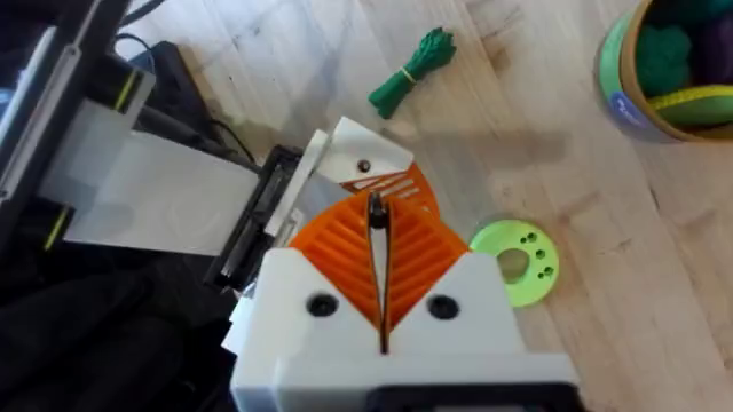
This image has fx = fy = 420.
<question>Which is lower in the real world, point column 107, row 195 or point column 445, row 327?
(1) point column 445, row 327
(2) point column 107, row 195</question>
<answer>(2) point column 107, row 195</answer>
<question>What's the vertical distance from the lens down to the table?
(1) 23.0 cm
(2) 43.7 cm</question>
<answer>(2) 43.7 cm</answer>
